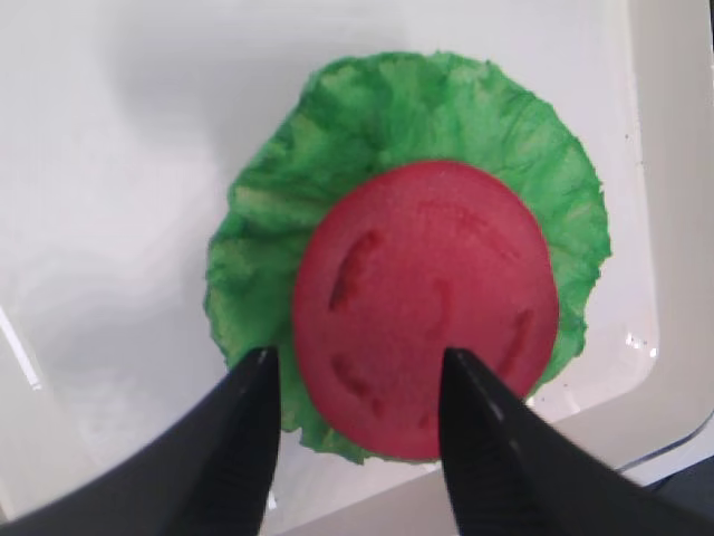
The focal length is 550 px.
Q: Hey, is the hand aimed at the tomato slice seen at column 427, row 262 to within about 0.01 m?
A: No
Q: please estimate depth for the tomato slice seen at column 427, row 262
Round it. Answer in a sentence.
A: The tomato slice seen at column 427, row 262 has a depth from the camera of 0.15 m.
